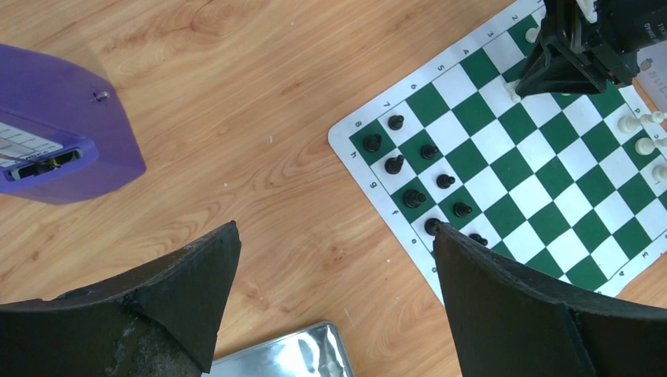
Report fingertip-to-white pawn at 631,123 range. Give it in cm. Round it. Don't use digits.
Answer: forty-two centimetres
